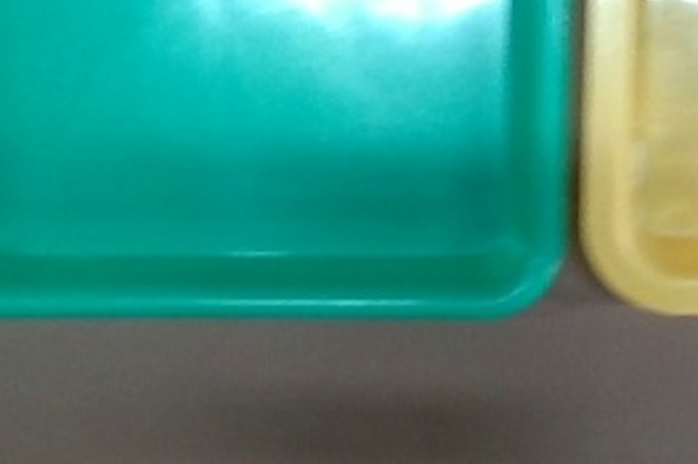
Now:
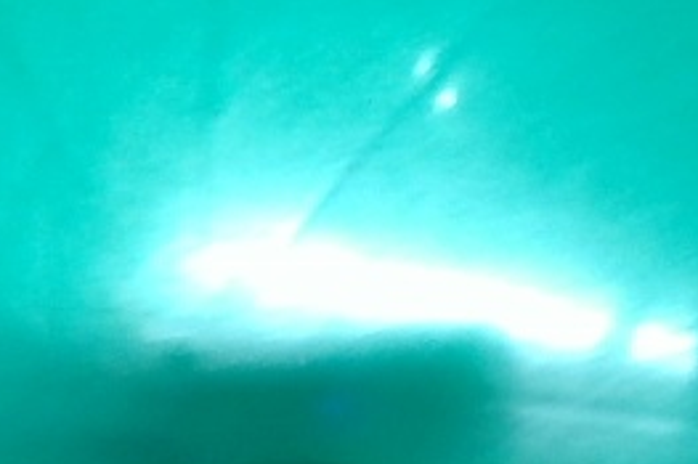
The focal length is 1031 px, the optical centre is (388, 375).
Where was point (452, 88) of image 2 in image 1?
out of view
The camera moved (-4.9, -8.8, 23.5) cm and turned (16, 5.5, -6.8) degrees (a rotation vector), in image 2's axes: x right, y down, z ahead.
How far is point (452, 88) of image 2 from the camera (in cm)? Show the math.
Match in image 1: out of view, so can't triangulate
Depth by eye: about 16.8 cm
